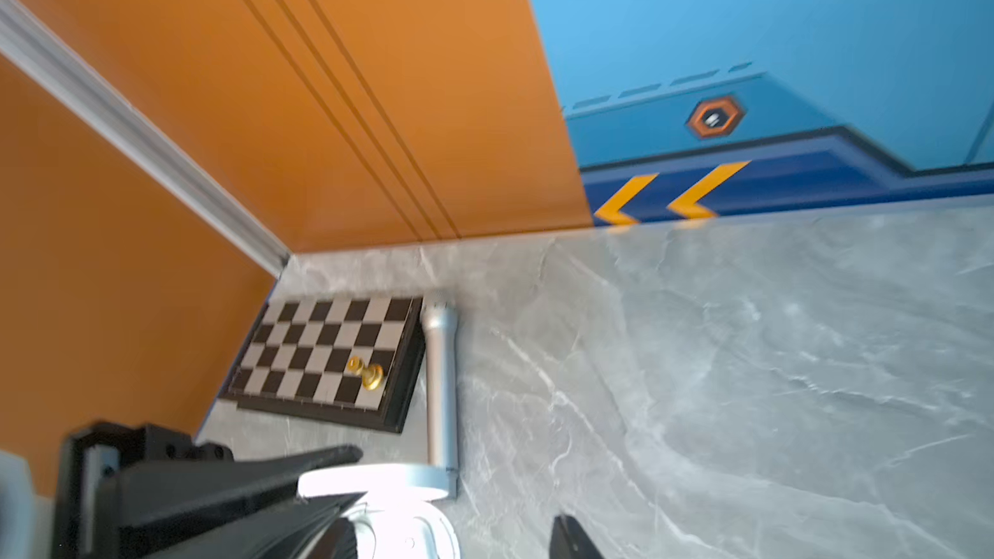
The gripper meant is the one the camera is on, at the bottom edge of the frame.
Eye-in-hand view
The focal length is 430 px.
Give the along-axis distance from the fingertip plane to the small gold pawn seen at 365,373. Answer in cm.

34.3

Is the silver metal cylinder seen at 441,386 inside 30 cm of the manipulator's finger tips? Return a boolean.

False

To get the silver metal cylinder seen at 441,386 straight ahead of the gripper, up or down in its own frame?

down

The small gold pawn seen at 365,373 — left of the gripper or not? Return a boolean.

True

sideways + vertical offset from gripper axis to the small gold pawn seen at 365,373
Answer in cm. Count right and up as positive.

(-9.6, -21.5)

